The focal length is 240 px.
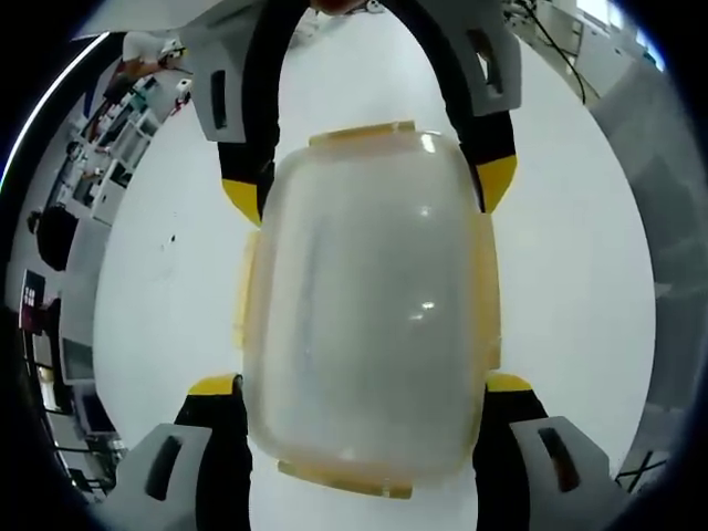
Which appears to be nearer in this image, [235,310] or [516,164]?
[516,164]

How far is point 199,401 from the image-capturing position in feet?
0.204

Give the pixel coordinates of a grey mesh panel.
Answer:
(664, 277)

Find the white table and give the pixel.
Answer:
(156,322)

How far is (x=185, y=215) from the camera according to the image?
260 millimetres

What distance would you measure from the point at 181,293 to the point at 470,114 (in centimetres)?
31.1

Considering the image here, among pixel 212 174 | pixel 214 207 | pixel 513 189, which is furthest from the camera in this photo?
pixel 212 174

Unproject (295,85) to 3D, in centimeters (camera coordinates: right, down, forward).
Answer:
(-10.2, -28.8, 28.3)

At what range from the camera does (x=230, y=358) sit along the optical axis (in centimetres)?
18.1

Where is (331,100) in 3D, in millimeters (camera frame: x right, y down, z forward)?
(-36, -212, 243)

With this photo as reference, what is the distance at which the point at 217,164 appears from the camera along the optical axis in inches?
10.65

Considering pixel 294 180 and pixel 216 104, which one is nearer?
pixel 216 104

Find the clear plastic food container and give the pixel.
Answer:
(371, 310)

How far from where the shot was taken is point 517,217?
0.495ft

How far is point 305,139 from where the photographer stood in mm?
229

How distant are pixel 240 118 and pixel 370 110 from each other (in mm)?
194

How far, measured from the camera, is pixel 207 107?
68 millimetres

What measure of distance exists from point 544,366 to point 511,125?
15.4cm

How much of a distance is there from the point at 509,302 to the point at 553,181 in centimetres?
12.4

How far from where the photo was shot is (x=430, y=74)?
0.219 m
